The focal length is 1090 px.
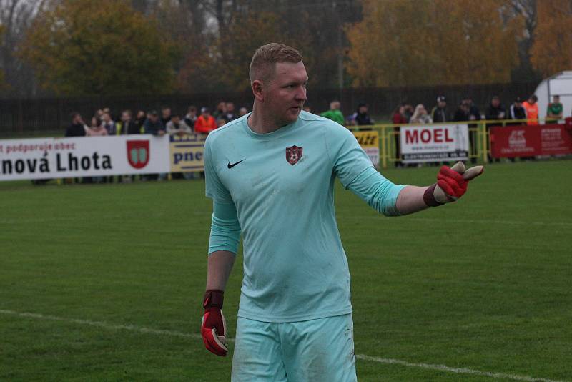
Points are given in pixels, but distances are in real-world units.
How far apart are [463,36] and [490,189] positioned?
42.6 meters

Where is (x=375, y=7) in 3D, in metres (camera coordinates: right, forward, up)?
(5.32, 64.44, 10.87)

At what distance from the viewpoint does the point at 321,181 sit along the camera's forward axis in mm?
4527

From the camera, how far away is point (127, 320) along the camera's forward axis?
384 inches

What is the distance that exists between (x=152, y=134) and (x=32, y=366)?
21.6m

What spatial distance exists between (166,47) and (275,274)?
55766 mm

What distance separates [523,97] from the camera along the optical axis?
55.4 m

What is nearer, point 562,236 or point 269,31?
point 562,236

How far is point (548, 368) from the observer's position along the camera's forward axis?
748 centimetres

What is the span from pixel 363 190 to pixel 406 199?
0.27 m

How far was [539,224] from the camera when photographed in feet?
53.1

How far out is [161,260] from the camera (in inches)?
539

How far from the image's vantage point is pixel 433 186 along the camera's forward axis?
404 cm

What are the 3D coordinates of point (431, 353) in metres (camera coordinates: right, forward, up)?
(1.08, 8.05, -1.20)

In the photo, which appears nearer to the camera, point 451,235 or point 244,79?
point 451,235

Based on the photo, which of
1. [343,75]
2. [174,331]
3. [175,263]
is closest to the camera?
[174,331]

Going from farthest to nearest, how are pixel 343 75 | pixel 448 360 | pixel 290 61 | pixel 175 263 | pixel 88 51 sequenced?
1. pixel 343 75
2. pixel 88 51
3. pixel 175 263
4. pixel 448 360
5. pixel 290 61

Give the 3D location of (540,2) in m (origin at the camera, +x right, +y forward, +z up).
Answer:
(14.64, 62.66, 10.85)

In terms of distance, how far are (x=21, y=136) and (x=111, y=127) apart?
868 inches

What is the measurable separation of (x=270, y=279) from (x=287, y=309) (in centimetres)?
15

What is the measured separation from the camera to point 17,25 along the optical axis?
247ft

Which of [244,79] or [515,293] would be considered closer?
[515,293]

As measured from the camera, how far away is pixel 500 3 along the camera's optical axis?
6331 cm
